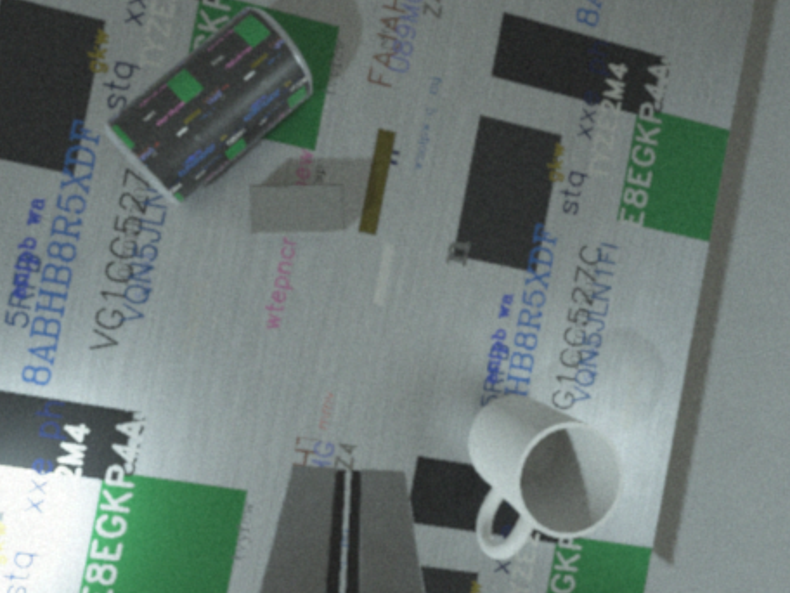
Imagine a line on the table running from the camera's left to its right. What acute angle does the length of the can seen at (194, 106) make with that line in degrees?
42 deg
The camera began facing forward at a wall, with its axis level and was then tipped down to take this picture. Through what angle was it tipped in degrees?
78 deg
